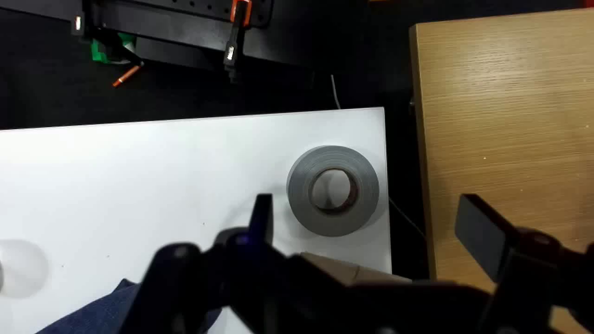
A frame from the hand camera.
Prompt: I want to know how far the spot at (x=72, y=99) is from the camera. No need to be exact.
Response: The camera is 1.30 meters from the spot at (x=72, y=99).

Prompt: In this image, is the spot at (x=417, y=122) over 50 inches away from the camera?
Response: no

